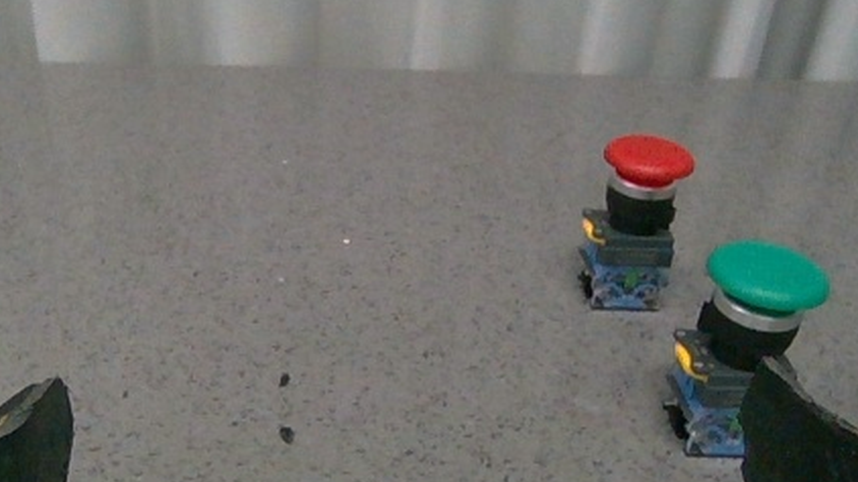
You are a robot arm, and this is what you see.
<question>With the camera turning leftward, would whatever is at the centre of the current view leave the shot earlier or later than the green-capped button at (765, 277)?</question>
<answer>Later</answer>
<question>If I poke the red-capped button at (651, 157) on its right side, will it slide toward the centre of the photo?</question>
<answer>Yes</answer>
